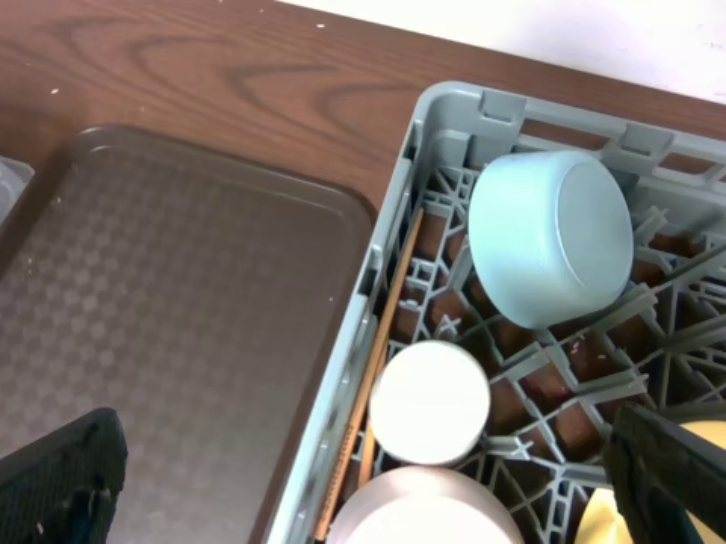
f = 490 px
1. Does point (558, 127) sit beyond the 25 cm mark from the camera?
yes
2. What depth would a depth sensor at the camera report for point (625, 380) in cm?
The distance between the lens and point (625, 380) is 27.3 cm.
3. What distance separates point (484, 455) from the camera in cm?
The range from the camera to point (484, 455) is 32.6 cm.
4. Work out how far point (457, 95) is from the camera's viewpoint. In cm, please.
The estimated depth of point (457, 95) from the camera is 33.0 cm.
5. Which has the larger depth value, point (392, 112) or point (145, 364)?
As for point (392, 112) and point (145, 364), the farther away is point (392, 112).
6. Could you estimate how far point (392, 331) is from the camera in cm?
From where the picture was taken, point (392, 331) is about 36.5 cm away.
